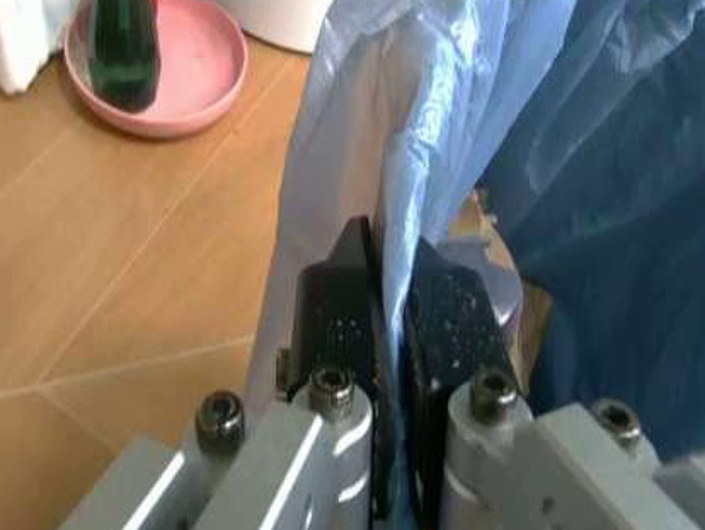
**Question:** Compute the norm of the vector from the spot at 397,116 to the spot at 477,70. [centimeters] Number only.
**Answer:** 2.5

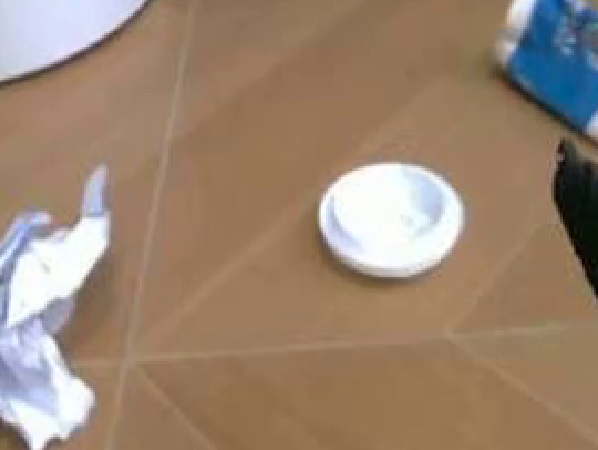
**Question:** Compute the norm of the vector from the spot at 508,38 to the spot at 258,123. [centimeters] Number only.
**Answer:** 21.4

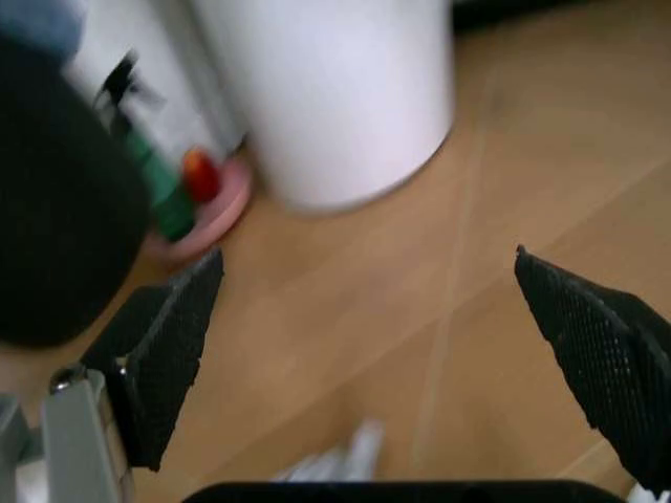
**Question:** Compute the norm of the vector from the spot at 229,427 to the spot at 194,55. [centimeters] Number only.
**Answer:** 56.3

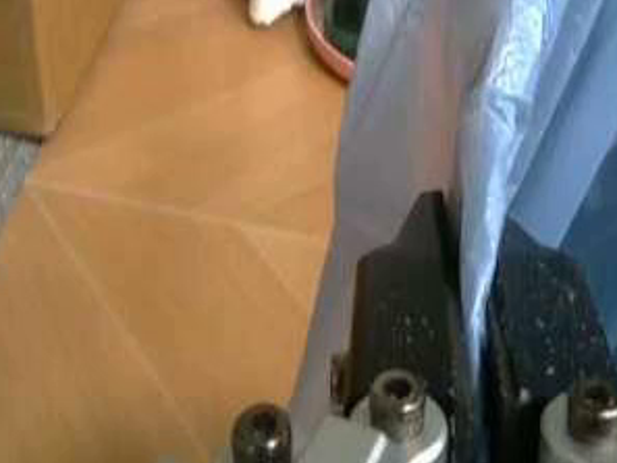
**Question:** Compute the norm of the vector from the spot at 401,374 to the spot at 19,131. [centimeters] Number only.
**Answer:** 69.9

